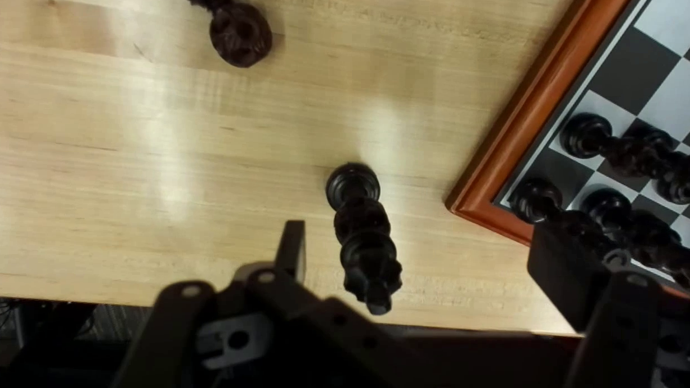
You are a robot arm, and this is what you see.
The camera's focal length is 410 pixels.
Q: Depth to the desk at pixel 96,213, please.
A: 28.0 cm.
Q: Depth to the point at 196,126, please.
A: 26.0 cm.
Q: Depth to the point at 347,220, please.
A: 22.0 cm.
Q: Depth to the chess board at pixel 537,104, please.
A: 24.9 cm.
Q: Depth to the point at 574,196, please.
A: 27.4 cm.
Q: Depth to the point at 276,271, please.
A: 11.7 cm.
